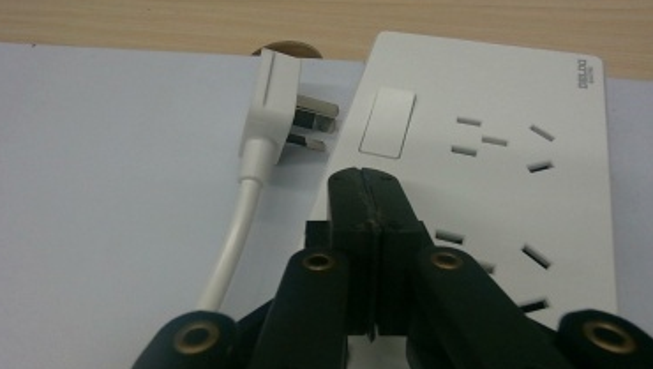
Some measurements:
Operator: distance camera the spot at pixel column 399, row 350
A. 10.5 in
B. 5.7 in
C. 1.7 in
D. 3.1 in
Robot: D
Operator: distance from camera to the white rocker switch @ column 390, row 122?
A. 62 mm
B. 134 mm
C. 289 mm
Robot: B
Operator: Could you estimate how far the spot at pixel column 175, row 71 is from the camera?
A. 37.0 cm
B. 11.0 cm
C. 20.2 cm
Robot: C
